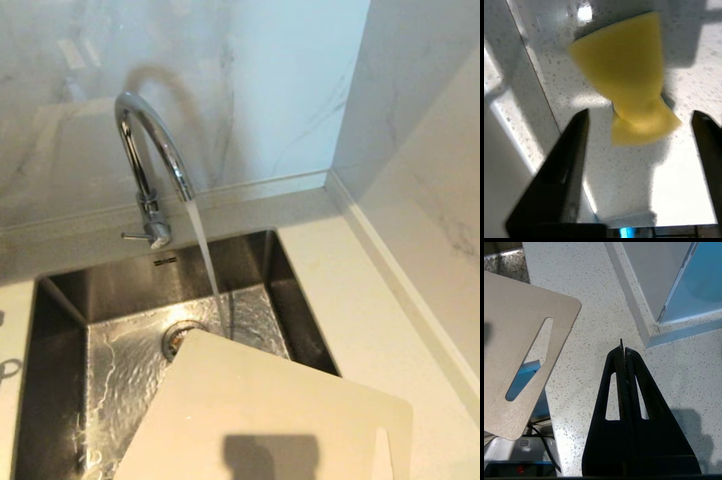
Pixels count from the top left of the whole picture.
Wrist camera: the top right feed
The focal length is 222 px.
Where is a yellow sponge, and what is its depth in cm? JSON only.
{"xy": [624, 68], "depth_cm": 16.1}
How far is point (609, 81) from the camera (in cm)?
16.8
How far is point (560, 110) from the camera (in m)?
0.205
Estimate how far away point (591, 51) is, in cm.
15.5
